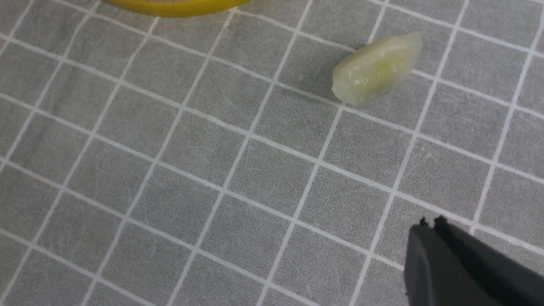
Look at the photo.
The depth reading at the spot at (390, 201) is 23.8 cm.
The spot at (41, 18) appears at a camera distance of 29.2 cm.
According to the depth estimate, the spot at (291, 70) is 26.5 cm from the camera.
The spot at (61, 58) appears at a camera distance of 28.2 cm.
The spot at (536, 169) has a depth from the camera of 23.6 cm.
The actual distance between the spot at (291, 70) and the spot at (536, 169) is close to 16.5 cm.
